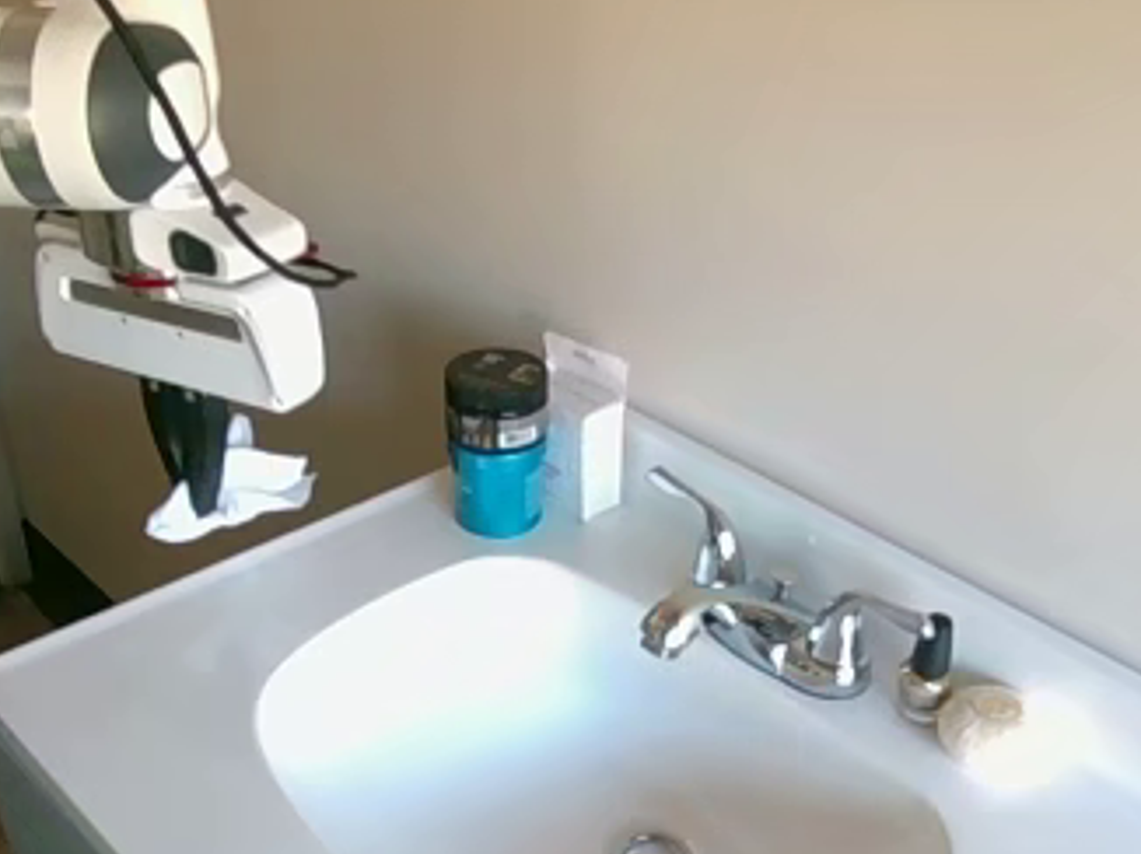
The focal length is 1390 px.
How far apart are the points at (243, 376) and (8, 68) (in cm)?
20.8
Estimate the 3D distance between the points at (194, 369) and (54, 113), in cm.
19.8
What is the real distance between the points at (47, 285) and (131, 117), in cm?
23.4
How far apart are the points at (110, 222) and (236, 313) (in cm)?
8.2
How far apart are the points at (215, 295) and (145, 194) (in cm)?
9.2
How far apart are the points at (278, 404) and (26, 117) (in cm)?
20.5
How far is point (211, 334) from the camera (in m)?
0.80
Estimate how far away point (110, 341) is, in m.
0.84
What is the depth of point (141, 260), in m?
0.76
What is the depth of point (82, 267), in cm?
82.4
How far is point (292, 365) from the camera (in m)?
0.78
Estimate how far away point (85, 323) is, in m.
0.84
